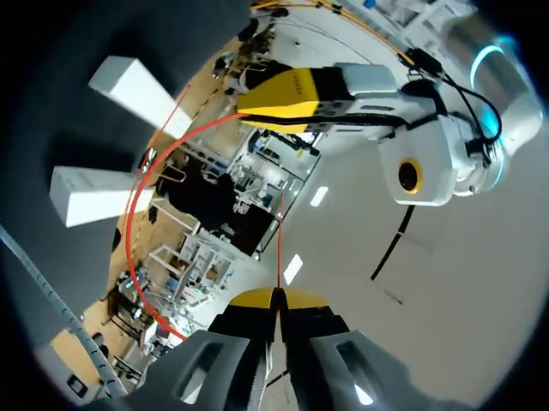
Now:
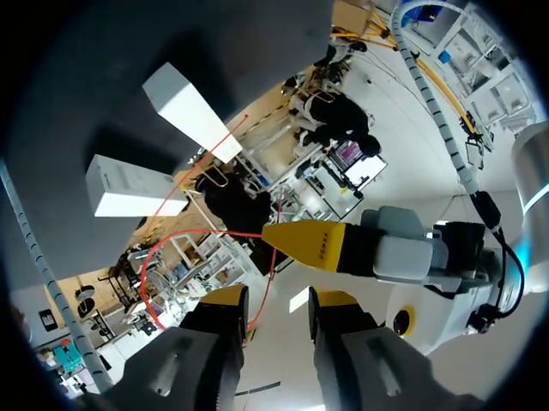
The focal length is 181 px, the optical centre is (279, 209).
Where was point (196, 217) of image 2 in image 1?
[167, 225]
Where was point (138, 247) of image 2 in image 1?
[124, 275]
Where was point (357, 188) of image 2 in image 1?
[311, 146]
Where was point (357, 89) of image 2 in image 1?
[287, 53]
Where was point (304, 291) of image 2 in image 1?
[294, 259]
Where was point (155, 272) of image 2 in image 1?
[150, 293]
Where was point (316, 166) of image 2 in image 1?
[265, 135]
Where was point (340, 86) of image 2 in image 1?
[269, 54]
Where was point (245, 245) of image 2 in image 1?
[223, 236]
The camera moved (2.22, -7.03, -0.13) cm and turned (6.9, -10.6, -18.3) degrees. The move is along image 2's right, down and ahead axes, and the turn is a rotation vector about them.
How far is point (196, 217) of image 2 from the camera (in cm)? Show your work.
Match in image 1: (167, 225)
Lens distortion: too large to triangulate
Estimated depth ≈ 302.8 cm
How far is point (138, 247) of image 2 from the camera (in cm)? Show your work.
Match in image 1: (124, 275)
Lens distortion: too large to triangulate
Estimated depth ≈ 198.4 cm
